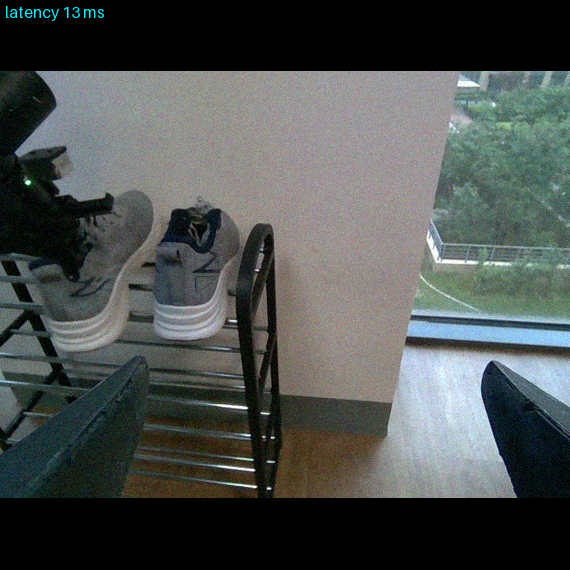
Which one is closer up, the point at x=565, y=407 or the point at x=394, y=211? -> The point at x=565, y=407.
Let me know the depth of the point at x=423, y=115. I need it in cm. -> 50.6 cm.
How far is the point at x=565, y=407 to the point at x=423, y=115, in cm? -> 50.2 cm.
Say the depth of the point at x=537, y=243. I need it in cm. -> 106.6 cm.
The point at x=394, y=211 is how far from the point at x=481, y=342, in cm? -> 81.1 cm.
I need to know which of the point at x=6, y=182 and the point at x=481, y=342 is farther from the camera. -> The point at x=481, y=342.
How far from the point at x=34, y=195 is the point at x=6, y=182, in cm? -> 2.4 cm.
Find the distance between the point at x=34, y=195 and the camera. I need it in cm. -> 35.0 cm.
